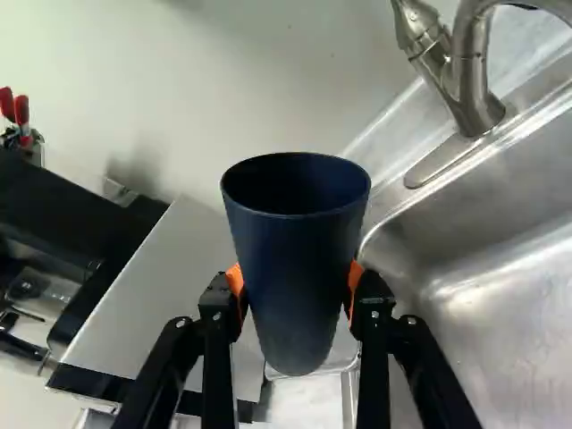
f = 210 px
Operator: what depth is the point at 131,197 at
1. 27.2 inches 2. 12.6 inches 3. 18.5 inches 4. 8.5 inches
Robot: 3
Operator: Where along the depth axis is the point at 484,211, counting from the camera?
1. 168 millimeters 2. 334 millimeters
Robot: 2
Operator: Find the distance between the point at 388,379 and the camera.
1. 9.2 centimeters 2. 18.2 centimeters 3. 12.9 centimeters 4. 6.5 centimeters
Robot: 1
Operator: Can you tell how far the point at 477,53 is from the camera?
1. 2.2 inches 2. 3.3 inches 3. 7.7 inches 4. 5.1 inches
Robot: 3
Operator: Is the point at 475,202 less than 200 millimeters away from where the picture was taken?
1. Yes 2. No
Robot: 2
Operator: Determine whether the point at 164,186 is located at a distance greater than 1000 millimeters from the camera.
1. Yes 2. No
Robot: 2
